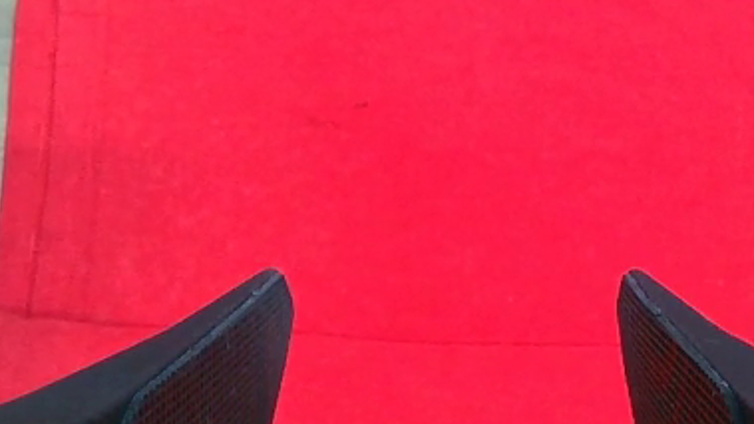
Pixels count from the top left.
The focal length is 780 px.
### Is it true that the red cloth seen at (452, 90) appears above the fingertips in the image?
yes

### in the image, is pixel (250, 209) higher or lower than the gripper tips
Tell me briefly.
In the image, pixel (250, 209) appears higher than the gripper tips.

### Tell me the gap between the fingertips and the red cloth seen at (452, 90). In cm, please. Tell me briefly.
roughly 24.4 centimeters

